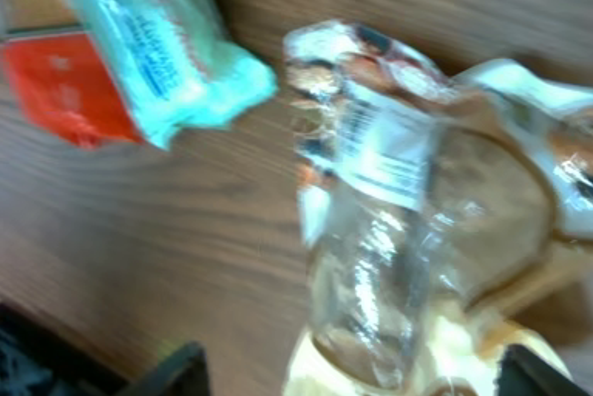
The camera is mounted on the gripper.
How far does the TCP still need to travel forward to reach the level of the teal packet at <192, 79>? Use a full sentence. The fingertips would draw level with the teal packet at <192, 79> after a forward move of 0.148m.
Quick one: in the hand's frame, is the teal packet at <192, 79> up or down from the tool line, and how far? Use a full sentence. The TCP, moving up or down in the end effector's frame to center on the teal packet at <192, 79>, needs to go 0.023m up.
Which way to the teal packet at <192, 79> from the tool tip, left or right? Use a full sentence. The teal packet at <192, 79> is positioned to the gripper's left.
